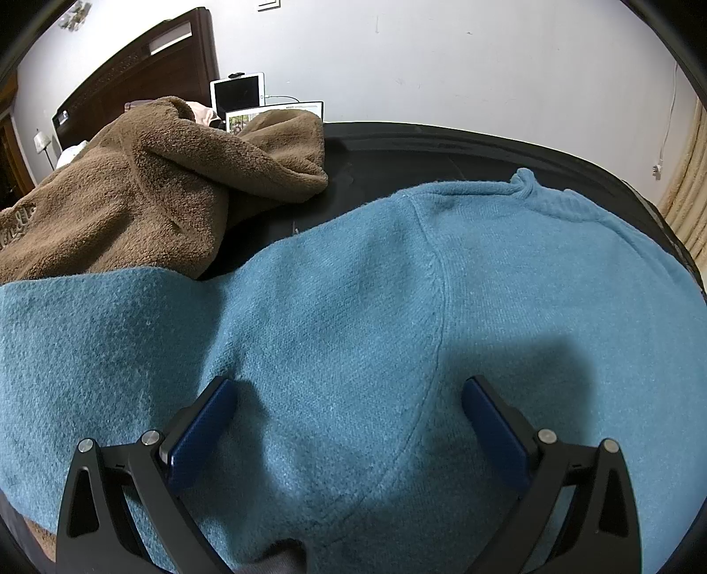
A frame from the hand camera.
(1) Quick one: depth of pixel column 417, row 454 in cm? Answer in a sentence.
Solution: Measured from the camera, pixel column 417, row 454 is 9.3 cm away.
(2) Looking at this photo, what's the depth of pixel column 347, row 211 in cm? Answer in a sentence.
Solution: The photo places pixel column 347, row 211 at a depth of 19.3 cm.
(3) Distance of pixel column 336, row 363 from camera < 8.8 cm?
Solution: no
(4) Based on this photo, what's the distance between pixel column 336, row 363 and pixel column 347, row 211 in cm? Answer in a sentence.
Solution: Going straight from pixel column 336, row 363 to pixel column 347, row 211 covers 12.0 cm.
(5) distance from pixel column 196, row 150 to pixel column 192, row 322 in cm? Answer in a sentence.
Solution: The distance from pixel column 196, row 150 to pixel column 192, row 322 is 9.6 cm.
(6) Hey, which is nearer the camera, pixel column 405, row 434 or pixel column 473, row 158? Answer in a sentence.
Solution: Comparing pixel column 405, row 434 and pixel column 473, row 158, the smaller distance from the camera belongs to pixel column 405, row 434.
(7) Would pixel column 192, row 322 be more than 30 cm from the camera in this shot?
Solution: no
